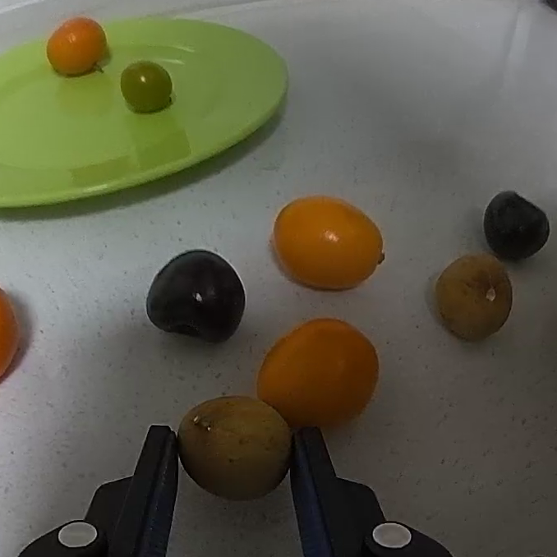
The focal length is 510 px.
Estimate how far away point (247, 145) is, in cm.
23.8
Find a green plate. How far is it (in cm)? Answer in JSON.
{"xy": [17, 135], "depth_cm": 24.9}
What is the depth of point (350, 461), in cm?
13.7
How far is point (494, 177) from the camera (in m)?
0.224
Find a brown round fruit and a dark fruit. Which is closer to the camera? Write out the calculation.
Brown round fruit: at (232, 439), depth ≈ 11.0 cm
Dark fruit: at (195, 294), depth ≈ 14.9 cm
Depths: 11.0 < 14.9
Closer: brown round fruit
